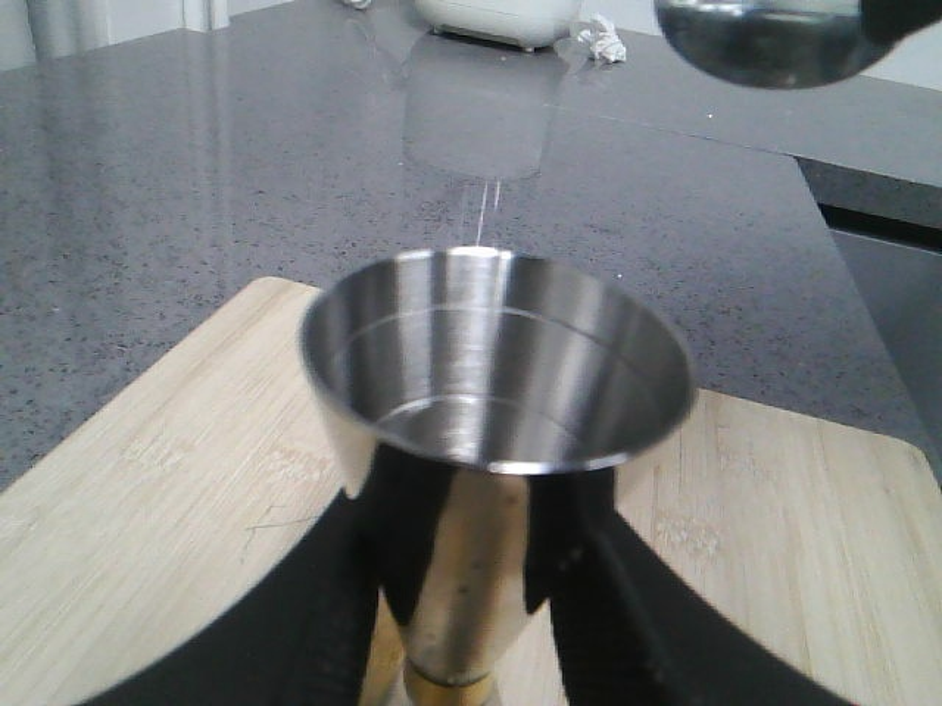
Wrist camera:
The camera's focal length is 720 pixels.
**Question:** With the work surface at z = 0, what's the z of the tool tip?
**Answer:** ~3.4 inches

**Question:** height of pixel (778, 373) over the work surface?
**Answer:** ~0.0 inches

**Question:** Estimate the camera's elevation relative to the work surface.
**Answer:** ~6.9 inches

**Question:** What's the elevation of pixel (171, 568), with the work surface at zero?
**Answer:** ~0.7 inches

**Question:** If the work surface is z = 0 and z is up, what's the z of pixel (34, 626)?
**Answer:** ~0.7 inches

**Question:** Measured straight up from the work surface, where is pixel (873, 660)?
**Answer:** ~0.7 inches

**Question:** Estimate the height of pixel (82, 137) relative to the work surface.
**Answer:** ~0.0 inches

